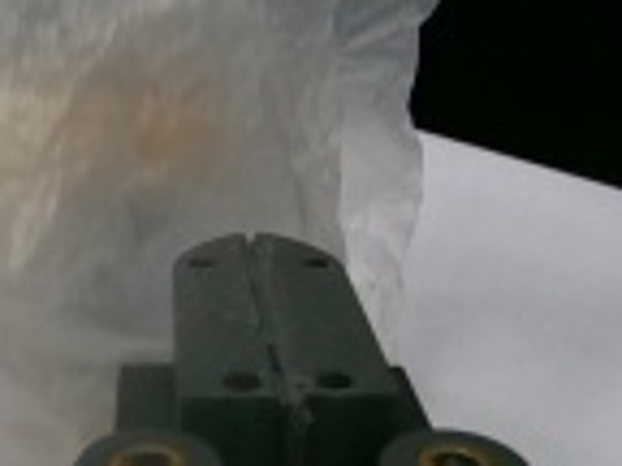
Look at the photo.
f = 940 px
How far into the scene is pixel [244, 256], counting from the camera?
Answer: 12 centimetres
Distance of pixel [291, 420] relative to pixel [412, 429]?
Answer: 1 centimetre
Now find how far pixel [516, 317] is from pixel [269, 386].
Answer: 39 centimetres
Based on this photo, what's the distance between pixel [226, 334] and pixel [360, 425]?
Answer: 2 centimetres
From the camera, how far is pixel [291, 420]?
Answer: 8 centimetres
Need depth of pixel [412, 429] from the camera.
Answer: 8 centimetres
